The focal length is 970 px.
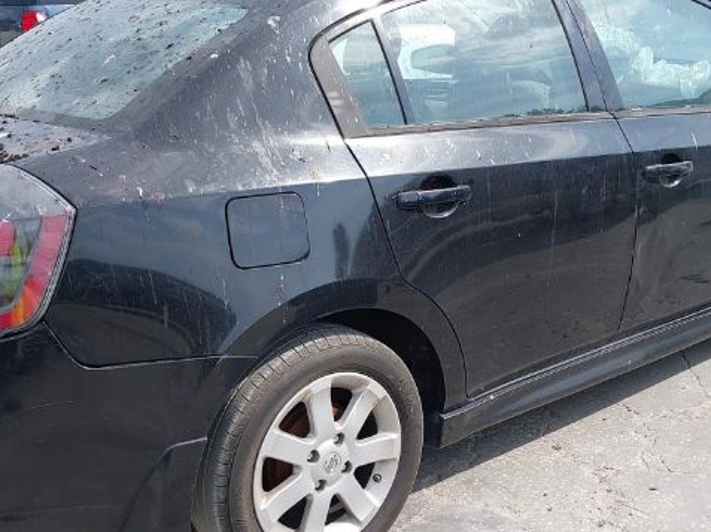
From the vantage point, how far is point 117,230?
2223 millimetres

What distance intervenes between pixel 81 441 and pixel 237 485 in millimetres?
418

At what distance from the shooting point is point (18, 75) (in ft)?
10.1

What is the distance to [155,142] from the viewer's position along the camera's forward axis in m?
2.38

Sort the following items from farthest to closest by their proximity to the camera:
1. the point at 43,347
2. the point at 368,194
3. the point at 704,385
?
1. the point at 704,385
2. the point at 368,194
3. the point at 43,347

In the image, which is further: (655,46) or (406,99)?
(655,46)

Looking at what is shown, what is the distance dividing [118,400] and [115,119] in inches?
28.6

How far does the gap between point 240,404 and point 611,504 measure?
1397 millimetres

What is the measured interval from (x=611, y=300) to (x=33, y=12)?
8878mm

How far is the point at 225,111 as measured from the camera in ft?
8.13

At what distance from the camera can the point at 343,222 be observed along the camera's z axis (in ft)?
8.28

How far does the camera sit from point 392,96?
277 centimetres

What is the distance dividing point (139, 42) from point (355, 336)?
1097 mm

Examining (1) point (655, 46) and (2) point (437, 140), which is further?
(1) point (655, 46)

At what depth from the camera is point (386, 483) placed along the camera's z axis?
2.80 meters

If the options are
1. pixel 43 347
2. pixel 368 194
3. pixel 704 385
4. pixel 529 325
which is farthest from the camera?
pixel 704 385

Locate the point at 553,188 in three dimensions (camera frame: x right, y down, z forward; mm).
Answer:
(614, -241, 3007)

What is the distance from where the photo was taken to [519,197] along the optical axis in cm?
292

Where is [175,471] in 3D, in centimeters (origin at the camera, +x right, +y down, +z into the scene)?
(-44, 50, 237)

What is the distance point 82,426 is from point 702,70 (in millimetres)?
2673

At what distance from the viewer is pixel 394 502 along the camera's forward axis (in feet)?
9.30

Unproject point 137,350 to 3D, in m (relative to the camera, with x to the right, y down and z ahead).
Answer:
(-0.50, 0.20, 2.25)

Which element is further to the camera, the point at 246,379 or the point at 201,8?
the point at 201,8
